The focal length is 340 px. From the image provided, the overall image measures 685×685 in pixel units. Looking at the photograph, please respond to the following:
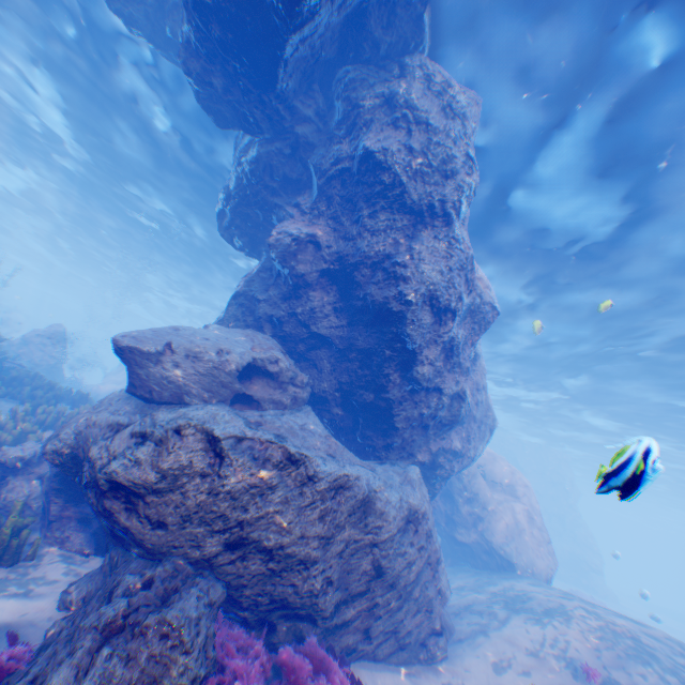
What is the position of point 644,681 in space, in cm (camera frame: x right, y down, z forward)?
(591, 662, 669)

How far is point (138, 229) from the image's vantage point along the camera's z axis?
23.7 m

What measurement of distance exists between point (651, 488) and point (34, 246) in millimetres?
77712

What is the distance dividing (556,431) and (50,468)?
38.9 meters

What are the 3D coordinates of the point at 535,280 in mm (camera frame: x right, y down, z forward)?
(8130, -2590, 14414)

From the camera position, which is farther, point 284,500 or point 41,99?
point 41,99

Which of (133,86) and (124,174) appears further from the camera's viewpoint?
(124,174)

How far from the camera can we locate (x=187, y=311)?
4109 cm

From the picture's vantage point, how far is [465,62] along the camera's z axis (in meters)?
8.14

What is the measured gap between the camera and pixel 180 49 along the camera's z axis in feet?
24.0

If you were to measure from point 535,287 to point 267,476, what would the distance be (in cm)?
1424

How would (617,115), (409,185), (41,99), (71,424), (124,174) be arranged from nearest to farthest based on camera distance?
(71,424) < (409,185) < (617,115) < (41,99) < (124,174)

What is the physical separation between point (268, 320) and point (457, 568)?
13.4m

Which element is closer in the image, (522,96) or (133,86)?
(522,96)

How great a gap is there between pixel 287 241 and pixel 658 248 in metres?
11.8

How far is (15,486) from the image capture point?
21.6 ft

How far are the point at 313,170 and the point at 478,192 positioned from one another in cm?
597

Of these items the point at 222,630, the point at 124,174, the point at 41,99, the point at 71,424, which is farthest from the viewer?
the point at 124,174

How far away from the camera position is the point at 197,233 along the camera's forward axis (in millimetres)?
21219

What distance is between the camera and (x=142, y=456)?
475 centimetres

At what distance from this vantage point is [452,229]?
7805 mm

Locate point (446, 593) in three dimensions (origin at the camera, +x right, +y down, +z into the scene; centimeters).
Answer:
(244, 588, 802)

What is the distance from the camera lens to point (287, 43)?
6199mm
